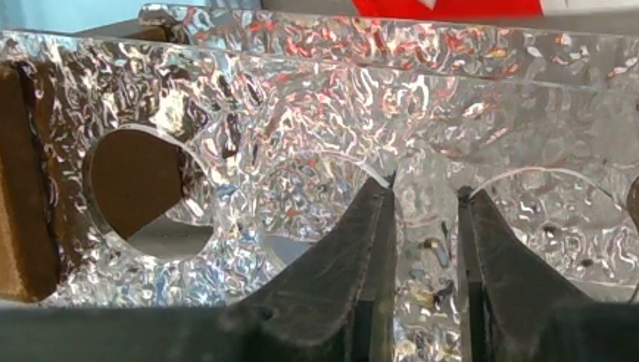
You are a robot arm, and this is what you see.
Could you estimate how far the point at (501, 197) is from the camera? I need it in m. ~0.135 m.
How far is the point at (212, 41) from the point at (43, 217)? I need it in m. ~0.077 m.
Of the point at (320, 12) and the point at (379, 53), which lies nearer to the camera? The point at (379, 53).
